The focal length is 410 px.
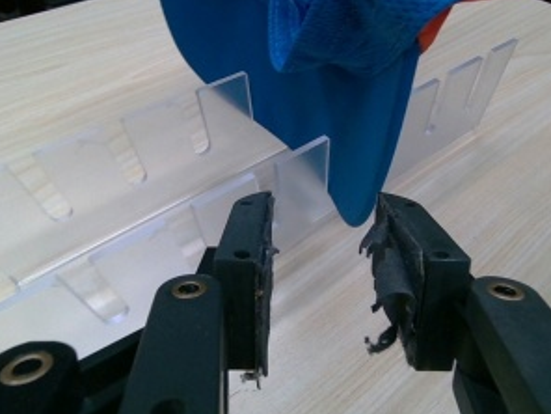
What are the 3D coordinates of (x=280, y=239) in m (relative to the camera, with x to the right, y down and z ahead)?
(0.002, 0.017, 0.209)

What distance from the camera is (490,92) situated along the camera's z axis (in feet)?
0.848

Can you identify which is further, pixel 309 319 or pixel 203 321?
pixel 309 319

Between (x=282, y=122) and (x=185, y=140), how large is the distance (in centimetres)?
5.3

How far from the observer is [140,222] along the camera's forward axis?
0.762 feet

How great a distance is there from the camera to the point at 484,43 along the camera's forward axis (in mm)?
369

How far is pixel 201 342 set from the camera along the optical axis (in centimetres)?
6.1

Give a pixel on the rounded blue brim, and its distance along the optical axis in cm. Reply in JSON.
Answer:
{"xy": [362, 124], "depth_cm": 15.5}

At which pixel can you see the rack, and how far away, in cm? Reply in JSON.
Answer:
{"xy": [127, 198], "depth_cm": 21.6}

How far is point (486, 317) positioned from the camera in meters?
0.063

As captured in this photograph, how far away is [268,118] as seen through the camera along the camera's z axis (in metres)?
0.227

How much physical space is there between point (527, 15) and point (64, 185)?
1.517 feet

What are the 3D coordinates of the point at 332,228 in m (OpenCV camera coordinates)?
(0.032, 0.012, 0.229)

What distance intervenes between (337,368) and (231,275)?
0.123m

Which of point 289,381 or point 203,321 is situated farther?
point 289,381

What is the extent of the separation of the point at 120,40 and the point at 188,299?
1.208 ft

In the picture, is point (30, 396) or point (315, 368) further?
point (315, 368)

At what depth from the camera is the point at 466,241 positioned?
8.73 inches

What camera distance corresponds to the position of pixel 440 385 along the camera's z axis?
173 millimetres
